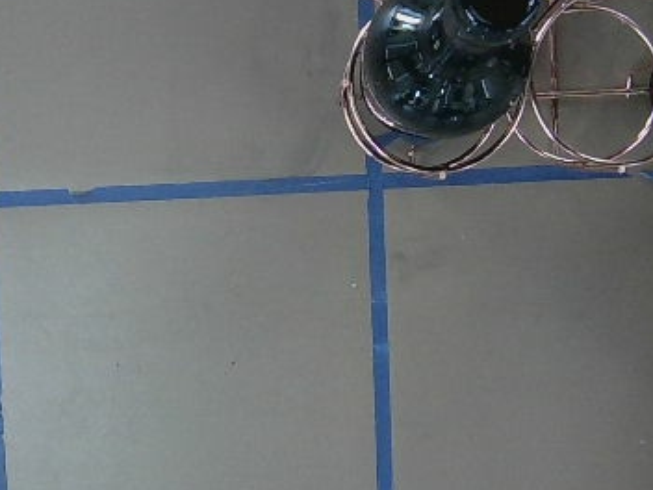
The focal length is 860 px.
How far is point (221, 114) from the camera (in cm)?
52.6
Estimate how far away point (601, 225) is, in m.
0.523
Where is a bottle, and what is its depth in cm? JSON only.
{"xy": [429, 84], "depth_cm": 34.8}
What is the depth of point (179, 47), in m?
0.525
